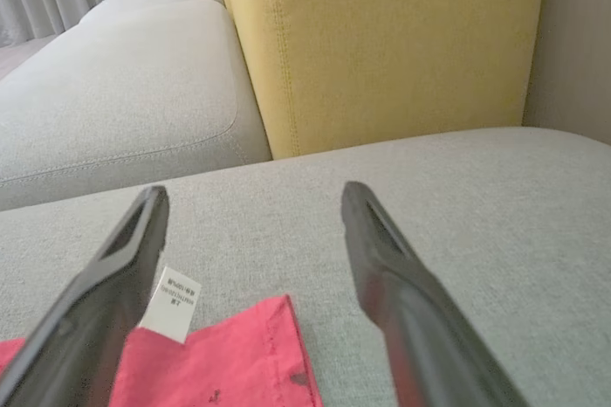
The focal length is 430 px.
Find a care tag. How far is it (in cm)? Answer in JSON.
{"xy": [173, 304], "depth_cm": 21.9}
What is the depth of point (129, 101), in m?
0.627
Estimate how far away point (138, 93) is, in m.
0.646
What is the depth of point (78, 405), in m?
0.061
